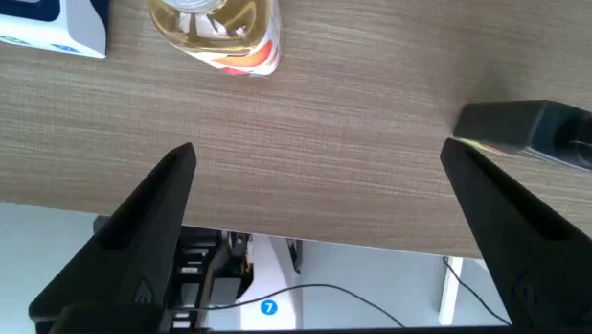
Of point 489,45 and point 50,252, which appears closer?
point 489,45

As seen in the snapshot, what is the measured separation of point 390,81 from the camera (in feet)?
0.939

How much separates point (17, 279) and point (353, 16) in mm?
1425

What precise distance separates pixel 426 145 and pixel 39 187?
14.72 inches

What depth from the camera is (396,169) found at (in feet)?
0.973

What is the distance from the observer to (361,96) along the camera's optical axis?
288 mm

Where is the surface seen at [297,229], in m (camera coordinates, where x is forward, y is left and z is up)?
(0.303, -0.001, -0.060)

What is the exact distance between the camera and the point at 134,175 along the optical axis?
29.7 centimetres

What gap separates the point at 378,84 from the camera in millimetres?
287

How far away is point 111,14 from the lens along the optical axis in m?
0.278

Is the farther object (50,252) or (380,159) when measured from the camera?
(50,252)

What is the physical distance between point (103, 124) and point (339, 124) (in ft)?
0.727

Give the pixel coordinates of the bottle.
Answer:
(216,24)

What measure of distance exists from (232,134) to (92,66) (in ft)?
0.469

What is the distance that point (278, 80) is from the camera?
0.286 metres

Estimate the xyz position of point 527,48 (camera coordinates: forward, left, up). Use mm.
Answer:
(283, -209, 107)

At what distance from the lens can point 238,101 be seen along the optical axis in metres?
0.288
